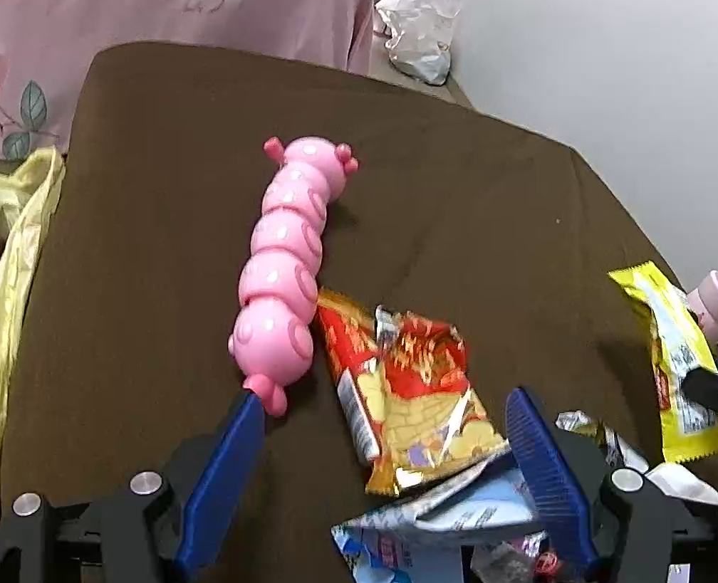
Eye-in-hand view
how far away is point <413, 223> from the camera in this shot
Use cm.
=> 25.8cm.
Which one's nearer, point <552, 349> or point <235, 263>?
=> Point <235, 263>.
Looking at this photo, what's the depth of point <411, 149>? Use cm.
=> 32.0cm.
Find the distance between point <248, 115> and the camera. Use cm.
=> 27.2cm.
Roughly how far is point <552, 349> from point <235, 263> in the actual scene? Use cm.
=> 17.6cm.
What's the camera depth reading for point <473, 168>? Use cm.
=> 33.9cm.
distance from camera to point <654, 542>? Use cm.
=> 5.0cm.
Checking: how far is point <473, 168> from point <413, 223>? Use cm.
=> 11.8cm.
